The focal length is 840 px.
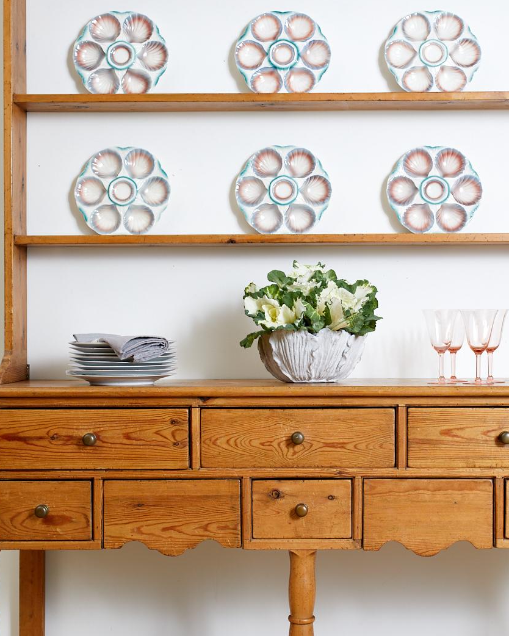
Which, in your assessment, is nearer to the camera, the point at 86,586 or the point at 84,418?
the point at 84,418

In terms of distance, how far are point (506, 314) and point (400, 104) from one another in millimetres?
643

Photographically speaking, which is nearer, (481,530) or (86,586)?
(481,530)

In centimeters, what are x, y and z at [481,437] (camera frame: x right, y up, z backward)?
(52, -28, -190)

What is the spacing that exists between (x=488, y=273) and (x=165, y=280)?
3.02ft

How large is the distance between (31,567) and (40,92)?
134 centimetres

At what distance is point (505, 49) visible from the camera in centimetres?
236

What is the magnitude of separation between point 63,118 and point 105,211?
294mm

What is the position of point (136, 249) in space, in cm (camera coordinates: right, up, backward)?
(-34, 20, -242)

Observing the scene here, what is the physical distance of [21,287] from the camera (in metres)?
2.37

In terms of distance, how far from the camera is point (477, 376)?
208 cm

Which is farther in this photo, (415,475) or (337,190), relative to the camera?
(337,190)

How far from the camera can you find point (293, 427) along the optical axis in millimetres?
1929

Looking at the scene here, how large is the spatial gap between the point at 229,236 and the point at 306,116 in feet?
1.46

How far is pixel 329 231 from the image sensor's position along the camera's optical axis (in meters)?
2.39

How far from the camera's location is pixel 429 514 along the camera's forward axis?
190 centimetres

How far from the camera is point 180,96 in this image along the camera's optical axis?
88.4 inches

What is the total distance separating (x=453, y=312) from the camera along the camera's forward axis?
6.89ft

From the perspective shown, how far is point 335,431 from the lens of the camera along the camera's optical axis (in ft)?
6.30

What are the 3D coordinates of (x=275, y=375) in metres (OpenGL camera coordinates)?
(0.05, -0.14, -2.09)

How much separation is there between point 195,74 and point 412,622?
66.0 inches
